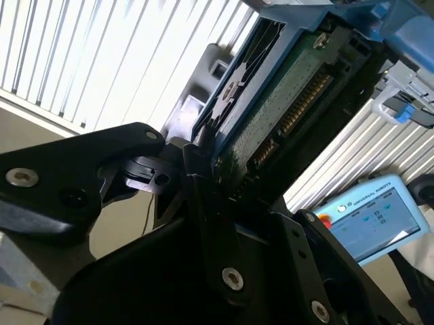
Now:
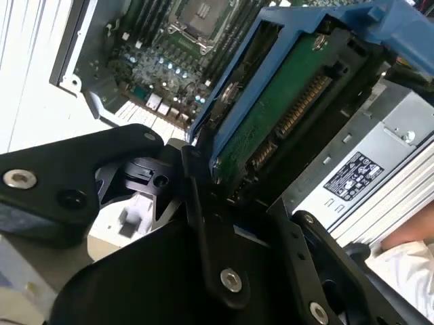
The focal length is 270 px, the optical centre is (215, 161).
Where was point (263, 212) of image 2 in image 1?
on the gripper
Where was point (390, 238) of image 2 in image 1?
out of view
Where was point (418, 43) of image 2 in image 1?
moved
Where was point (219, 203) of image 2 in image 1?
on the gripper
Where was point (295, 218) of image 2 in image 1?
on the gripper
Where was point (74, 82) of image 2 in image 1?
out of view
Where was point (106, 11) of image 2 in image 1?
out of view
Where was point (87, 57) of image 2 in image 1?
out of view
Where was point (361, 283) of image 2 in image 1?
on the gripper
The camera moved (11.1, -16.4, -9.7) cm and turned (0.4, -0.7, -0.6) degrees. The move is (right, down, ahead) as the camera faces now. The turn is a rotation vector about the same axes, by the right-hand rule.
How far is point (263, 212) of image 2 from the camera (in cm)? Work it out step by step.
Same point in image 1: it moves with the camera, so can't triangulate
Depth ≈ 11.1 cm
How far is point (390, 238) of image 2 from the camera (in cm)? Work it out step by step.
Same point in image 1: out of view, so can't triangulate
Depth ≈ 81.2 cm
